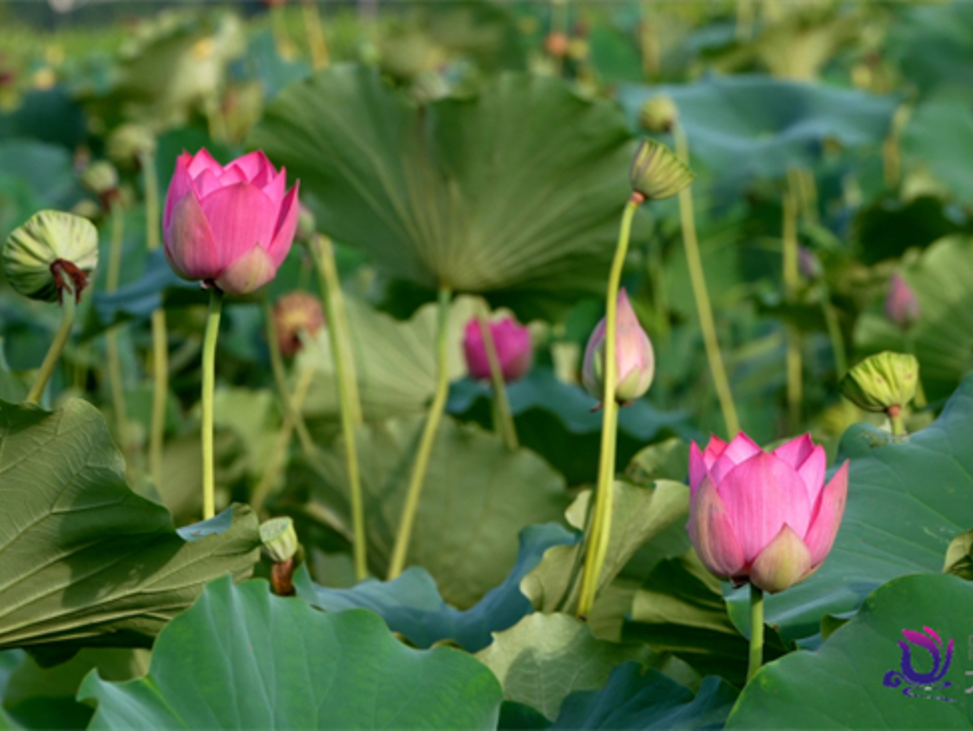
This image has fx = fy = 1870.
Q1. Looking at this photo, what's the depth of the large green lotus leaf at column 461, row 179? [metres]
A1. 2.06 meters

Q2. Looking at this photo, what's the depth of the pink lotus flower at column 763, row 509? [metres]
A2. 1.23 meters

Q3. Looking at this photo, what's the depth of the flower stem at column 607, row 427? [metres]
A3. 1.47 meters

Q4. Looking at this photo, what's the depth of point column 589, row 153? [metres]
A4. 2.08 meters

